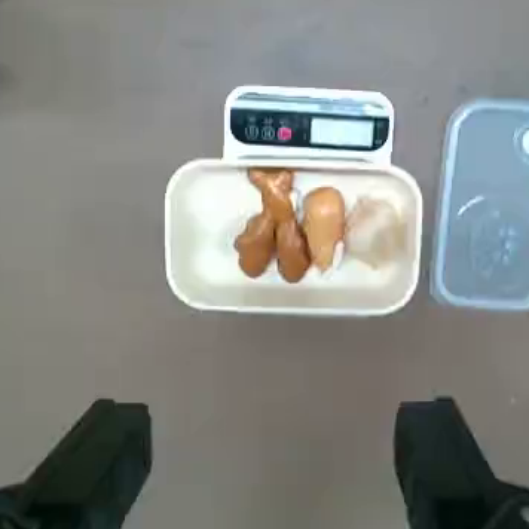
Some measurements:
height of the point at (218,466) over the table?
It's 0.0 cm up.

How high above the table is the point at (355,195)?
Its height is 3.8 cm.

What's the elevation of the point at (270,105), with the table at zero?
Its height is 1.7 cm.

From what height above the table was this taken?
The camera is at 53.0 cm.

